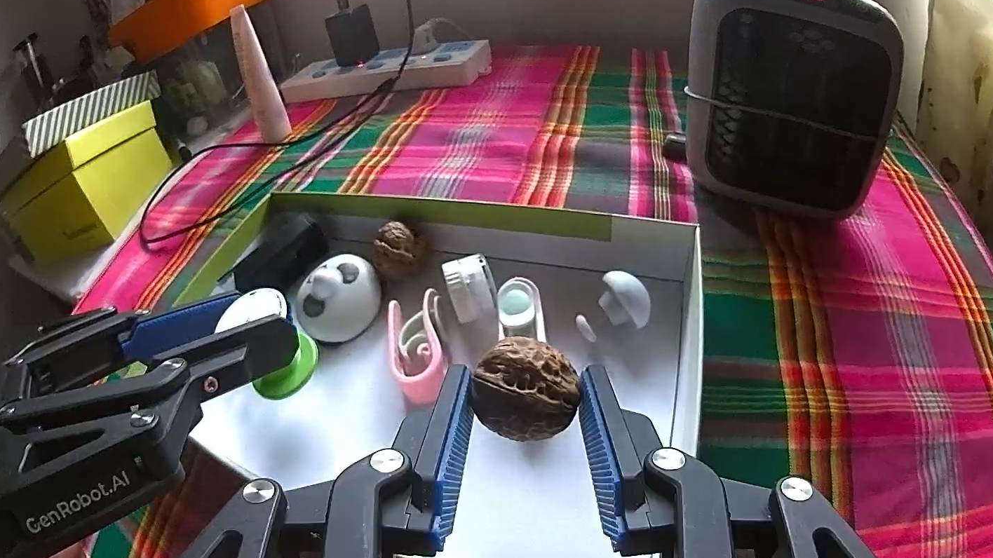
Report the depth value at the shallow white cardboard tray.
A. 6.0 centimeters B. 12.5 centimeters
B
6 centimeters: is the wrinkled brown walnut at (522, 386) wider than that?
A. No B. Yes
A
Depth estimate for the wrinkled brown walnut at (522, 386), please.
A. 15.3 centimeters B. 10.8 centimeters
B
How far does the wrinkled brown walnut at (522, 386) sit from the shallow white cardboard tray at (526, 535)?
A. 6.2 centimeters B. 9.7 centimeters
A
